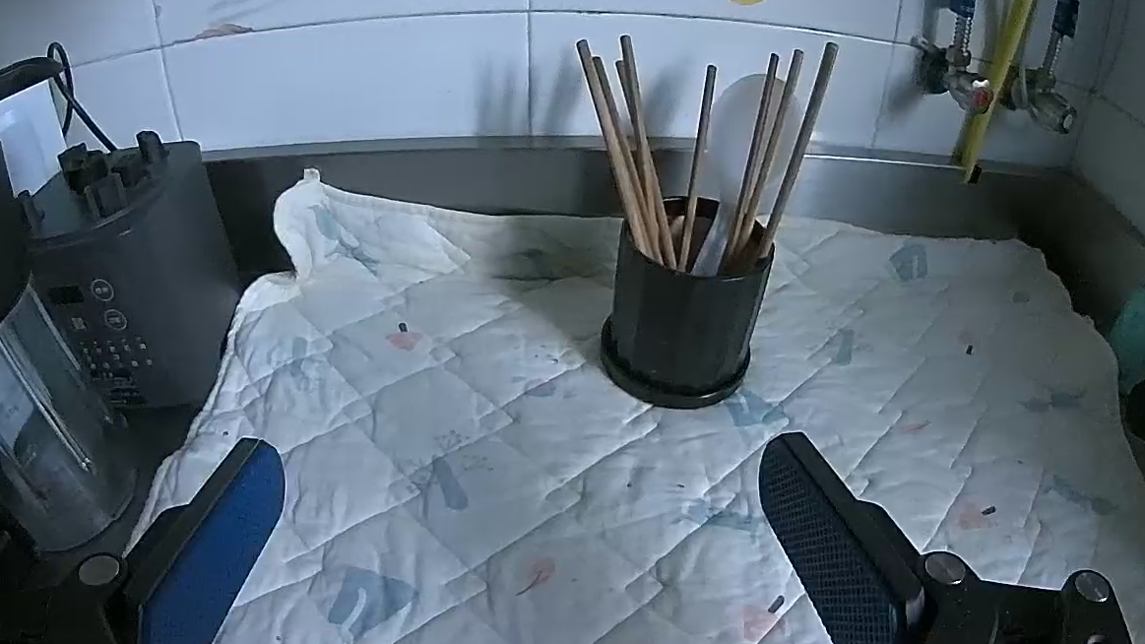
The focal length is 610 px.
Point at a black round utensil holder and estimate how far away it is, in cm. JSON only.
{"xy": [677, 331], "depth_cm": 37.4}
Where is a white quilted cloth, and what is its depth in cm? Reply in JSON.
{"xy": [525, 624], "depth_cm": 27.9}
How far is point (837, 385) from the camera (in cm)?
41.3
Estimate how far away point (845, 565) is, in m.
0.074
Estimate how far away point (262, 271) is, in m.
0.536
